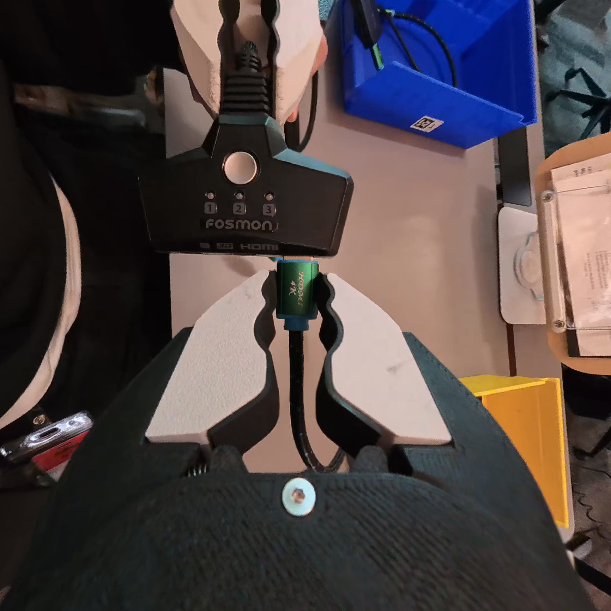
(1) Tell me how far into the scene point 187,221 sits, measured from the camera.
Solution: roughly 131 millimeters
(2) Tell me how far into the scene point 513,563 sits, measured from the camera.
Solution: roughly 45 millimeters
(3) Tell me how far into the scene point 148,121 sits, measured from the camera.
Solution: roughly 392 millimeters
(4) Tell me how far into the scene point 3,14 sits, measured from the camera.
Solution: roughly 207 millimeters
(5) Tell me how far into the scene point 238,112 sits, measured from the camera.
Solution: roughly 127 millimeters
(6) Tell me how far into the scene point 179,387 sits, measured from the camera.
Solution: roughly 74 millimeters
